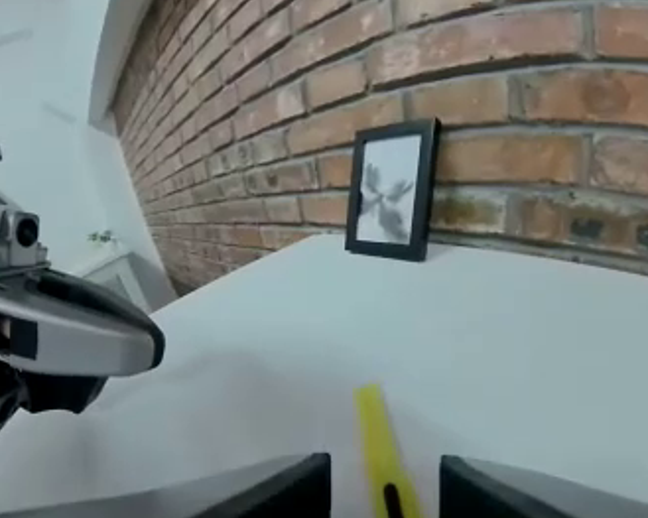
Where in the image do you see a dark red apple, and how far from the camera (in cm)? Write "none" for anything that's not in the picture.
none

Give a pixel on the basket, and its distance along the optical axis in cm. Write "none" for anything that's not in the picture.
none

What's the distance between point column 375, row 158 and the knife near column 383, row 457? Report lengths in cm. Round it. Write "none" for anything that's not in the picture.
32

